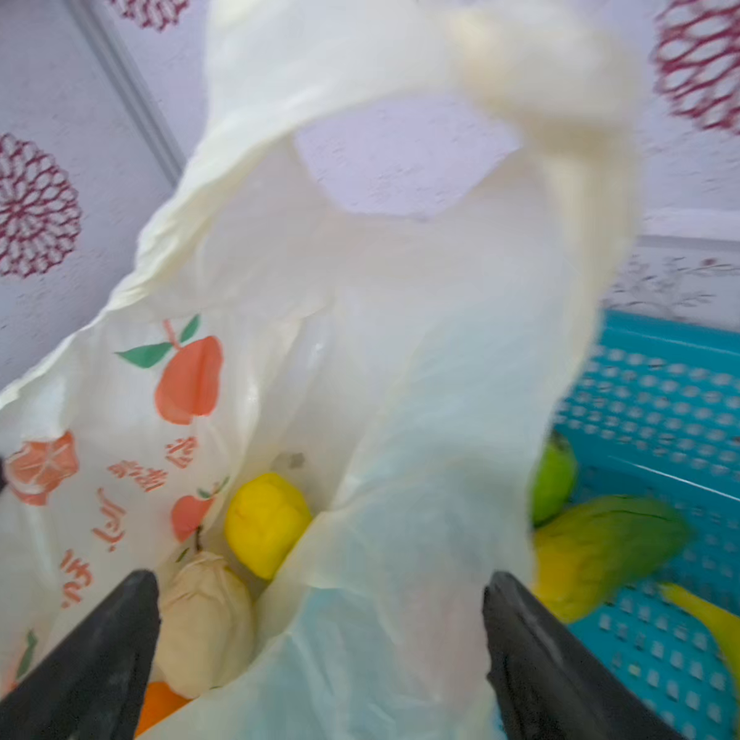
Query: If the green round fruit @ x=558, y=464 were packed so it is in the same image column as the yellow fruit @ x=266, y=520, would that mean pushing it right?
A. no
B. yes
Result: A. no
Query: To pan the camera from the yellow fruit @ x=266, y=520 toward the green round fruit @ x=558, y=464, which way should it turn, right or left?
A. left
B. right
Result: B. right
